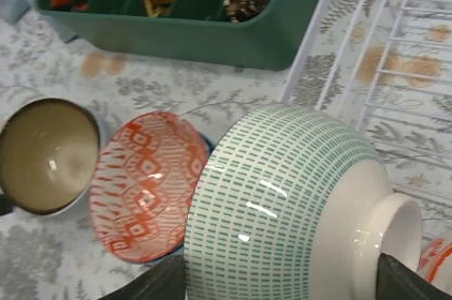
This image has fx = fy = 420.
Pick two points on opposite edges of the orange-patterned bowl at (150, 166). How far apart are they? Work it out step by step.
Physical span ≈ 11.6 cm
Opposite edges: (122, 258), (167, 113)
Span in pixels = √((167 - 122)² + (258 - 113)²) = 152 px
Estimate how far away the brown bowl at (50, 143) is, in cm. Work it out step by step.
Physical span ≈ 11.0 cm
Opposite edges: (27, 210), (65, 101)
Span in pixels = √((65 - 27)² + (210 - 101)²) = 115 px
Depth = focal length × physical span / span in pixels = 420 × 11.0 / 115 = 40.2 cm
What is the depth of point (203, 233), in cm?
13.8
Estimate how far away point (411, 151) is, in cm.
34.7
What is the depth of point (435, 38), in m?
0.364
